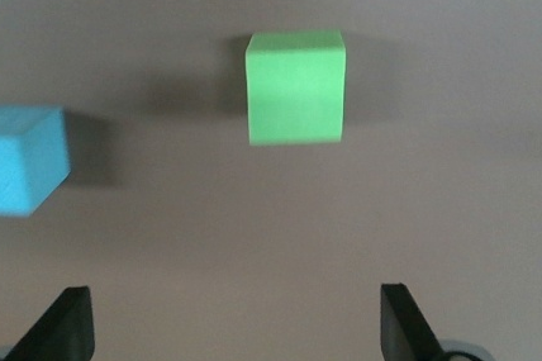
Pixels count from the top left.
To crop away whatever lies beyond the green block at (x=296, y=69), on the side opposite the light blue block at (x=1, y=160), which edge of the image would you trim, left or right?
Right
Sliding the green block at (x=296, y=69) toward the light blue block at (x=1, y=160)? Push it left or right, as the camera sees it?
Left
